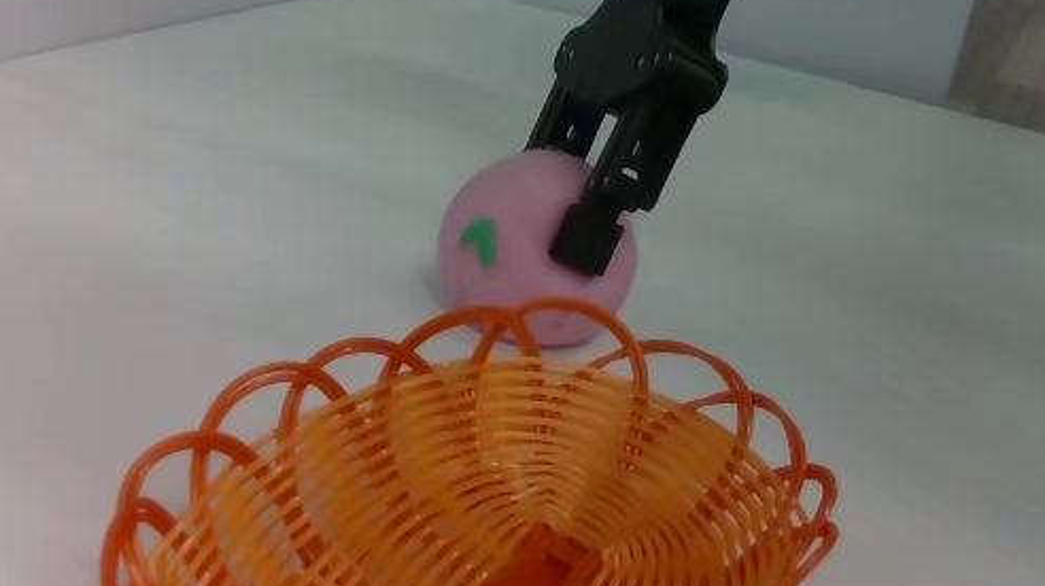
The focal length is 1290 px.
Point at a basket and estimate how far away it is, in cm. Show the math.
Position in the image: (483, 485)
Endpoints: (141, 456), (806, 456)
Size in the image = 806 - 141 = 665 px
True size ≈ 14.1 cm
Depth = focal length · true size / size in the image = 1290 · 14.1 / 665 = 27.4 cm
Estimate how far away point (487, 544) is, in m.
0.280
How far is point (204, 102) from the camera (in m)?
0.571
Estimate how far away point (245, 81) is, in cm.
61.1
